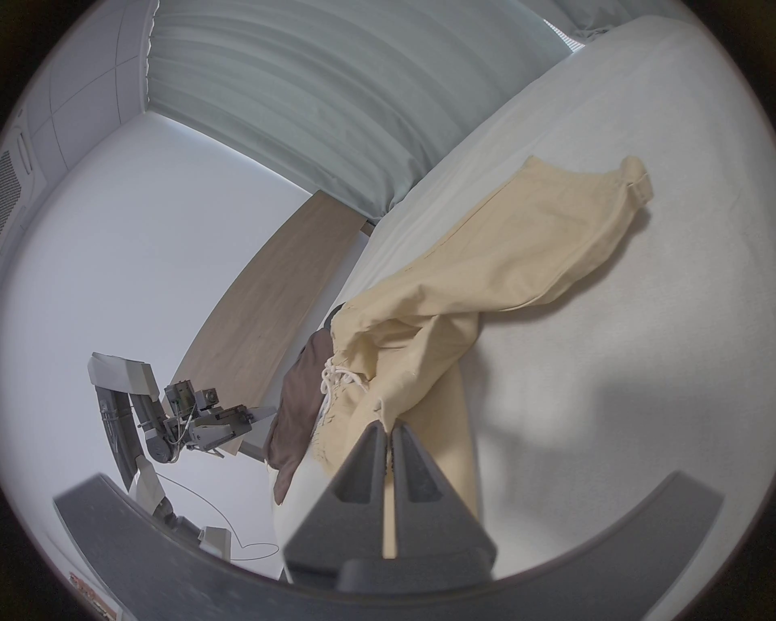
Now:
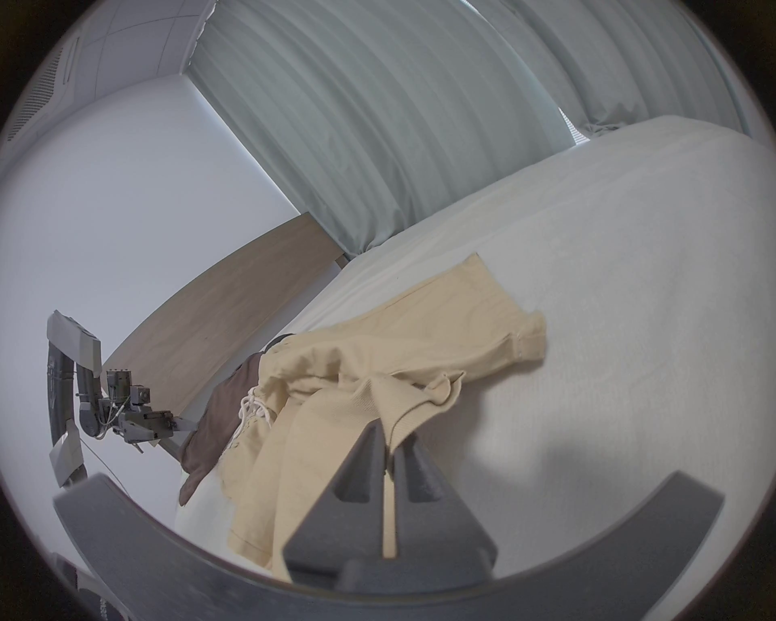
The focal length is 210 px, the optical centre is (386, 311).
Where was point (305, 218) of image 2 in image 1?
[319, 195]
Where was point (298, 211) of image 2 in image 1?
[310, 192]
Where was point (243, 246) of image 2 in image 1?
[268, 240]
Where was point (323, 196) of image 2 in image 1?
[331, 169]
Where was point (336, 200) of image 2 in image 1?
[345, 168]
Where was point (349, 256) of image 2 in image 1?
[374, 221]
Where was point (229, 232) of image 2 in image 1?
[250, 232]
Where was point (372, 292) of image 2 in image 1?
[423, 233]
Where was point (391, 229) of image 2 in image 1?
[410, 179]
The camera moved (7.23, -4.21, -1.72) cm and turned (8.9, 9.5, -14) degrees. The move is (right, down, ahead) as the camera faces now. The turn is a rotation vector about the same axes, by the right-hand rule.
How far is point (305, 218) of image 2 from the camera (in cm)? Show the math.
Match in image 1: (319, 195)
Lens distortion: too large to triangulate
Depth by eye: about 128.3 cm
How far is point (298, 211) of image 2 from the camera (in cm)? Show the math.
Match in image 1: (310, 192)
Lens distortion: too large to triangulate
Depth by eye: about 131.0 cm
